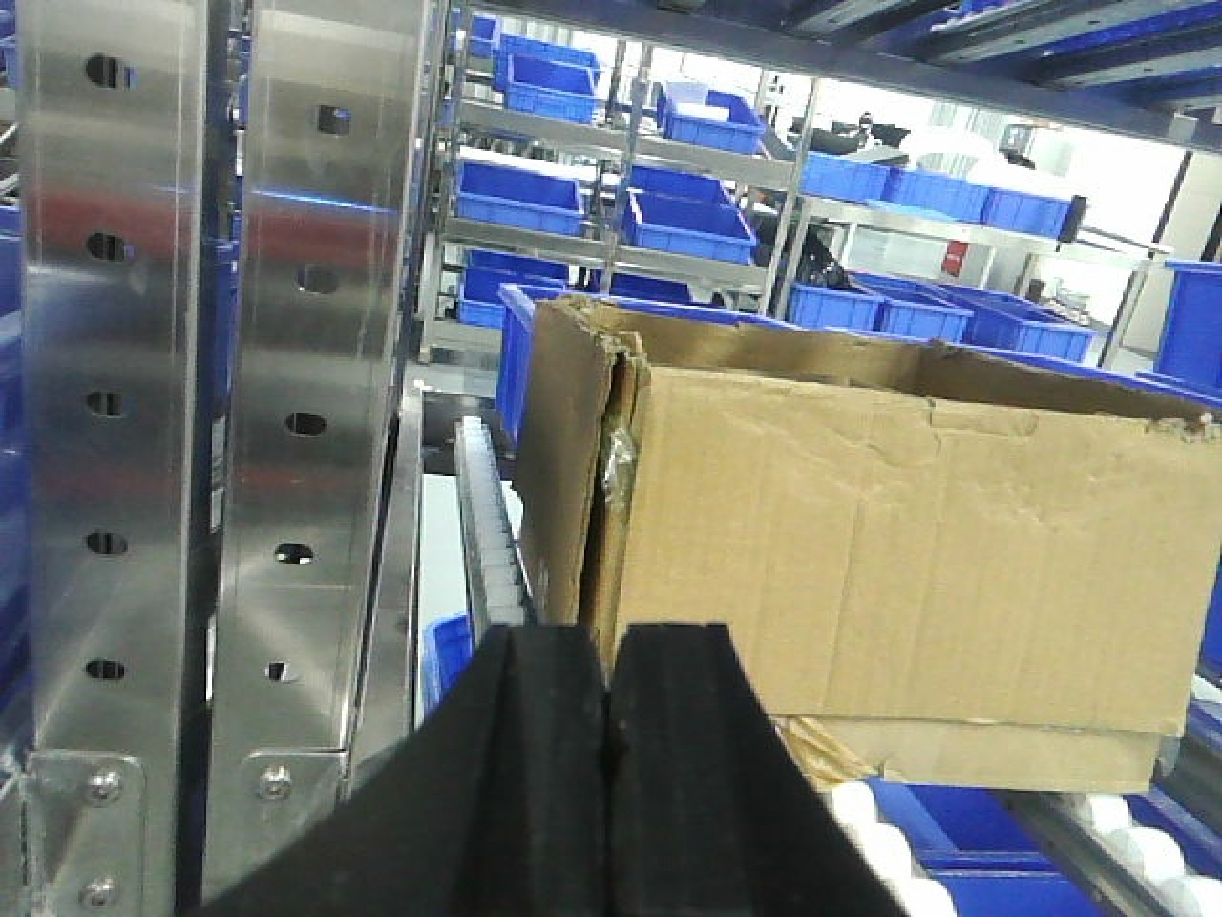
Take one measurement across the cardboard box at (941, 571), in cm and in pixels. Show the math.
Real size ≈ 33.8 cm
Endpoints: (526, 517), (1207, 606)
Size in the image = √((1207 - 526)² + (606 - 517)²) = 687 px
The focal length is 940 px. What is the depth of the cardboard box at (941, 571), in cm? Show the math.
Distance = focal length × real size / size in the image = 940 × 33.8 / 687 = 46.2 cm
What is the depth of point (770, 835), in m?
0.076
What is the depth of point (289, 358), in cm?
28.9
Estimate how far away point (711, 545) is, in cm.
41.7
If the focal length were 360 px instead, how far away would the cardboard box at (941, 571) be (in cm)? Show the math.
Distance = focal length × real size / size in the image = 360 × 33.8 / 687 = 17.7 cm
